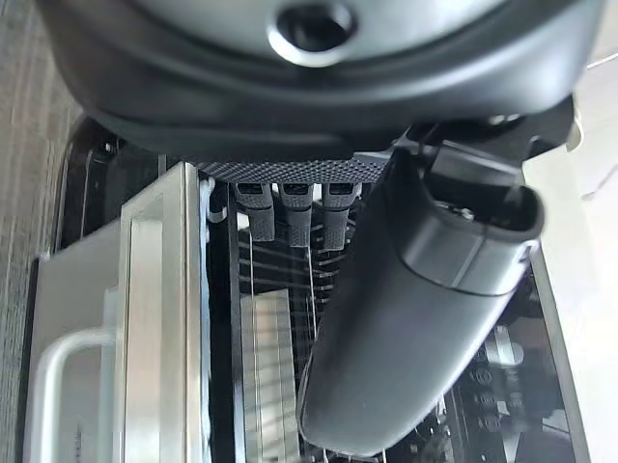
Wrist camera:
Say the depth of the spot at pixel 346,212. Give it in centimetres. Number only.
14.8
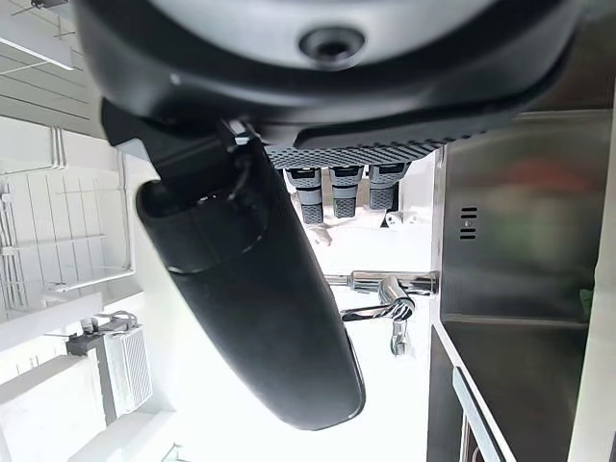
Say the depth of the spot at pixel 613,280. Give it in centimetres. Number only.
10.2
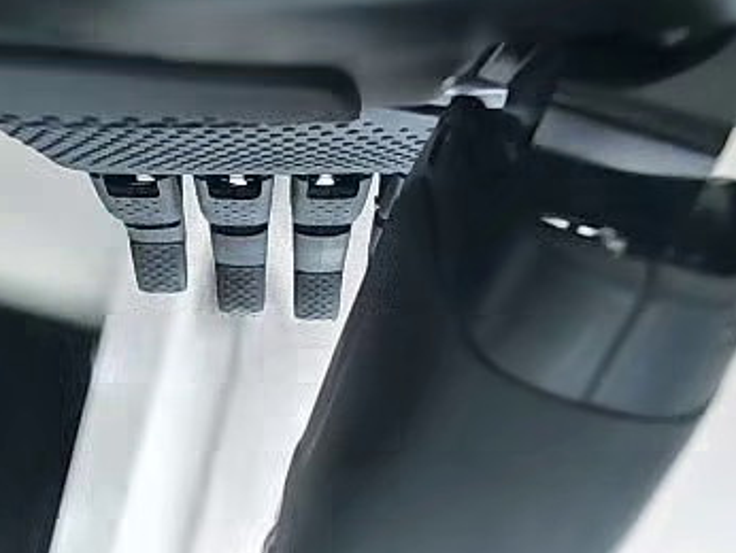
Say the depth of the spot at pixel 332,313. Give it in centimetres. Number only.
19.8
